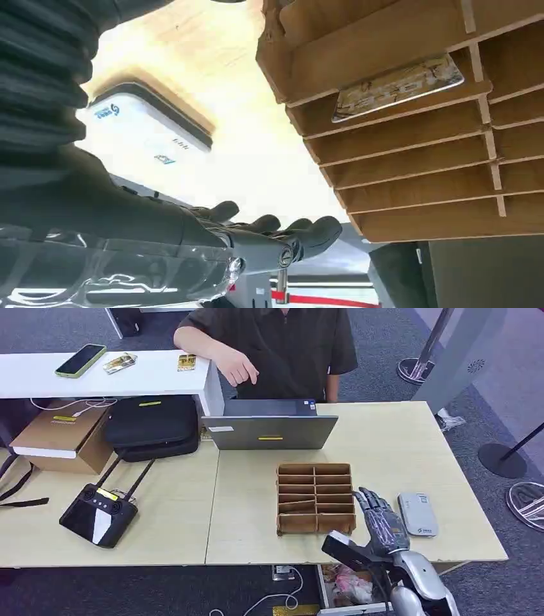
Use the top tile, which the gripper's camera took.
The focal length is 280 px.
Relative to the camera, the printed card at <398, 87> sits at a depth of 5 inches.
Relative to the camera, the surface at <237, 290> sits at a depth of 55 inches.
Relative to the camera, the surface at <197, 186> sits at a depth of 20 inches.
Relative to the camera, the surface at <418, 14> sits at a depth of 6 inches.
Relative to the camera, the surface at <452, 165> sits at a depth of 7 inches.
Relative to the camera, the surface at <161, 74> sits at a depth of 11 inches.
